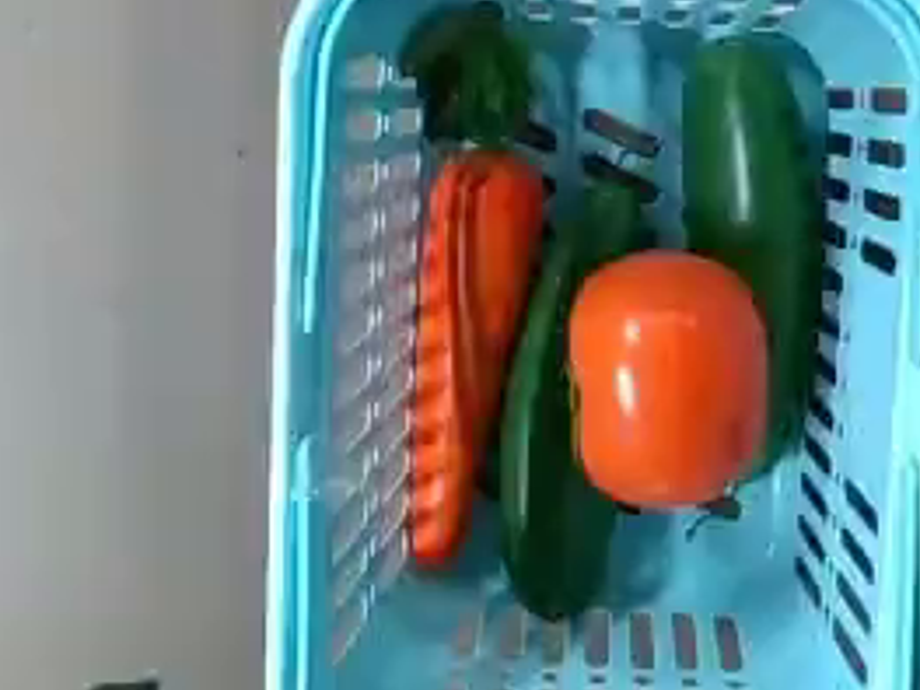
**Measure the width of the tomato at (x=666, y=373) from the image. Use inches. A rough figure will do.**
3 inches

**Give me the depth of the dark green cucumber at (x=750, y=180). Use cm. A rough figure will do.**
It's 50 centimeters away.

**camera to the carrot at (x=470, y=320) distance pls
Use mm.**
The carrot at (x=470, y=320) sits about 508 millimeters away.

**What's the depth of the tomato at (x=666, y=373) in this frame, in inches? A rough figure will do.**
It's 18 inches away.

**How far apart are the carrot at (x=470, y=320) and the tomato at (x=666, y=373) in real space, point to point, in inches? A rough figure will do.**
roughly 4 inches

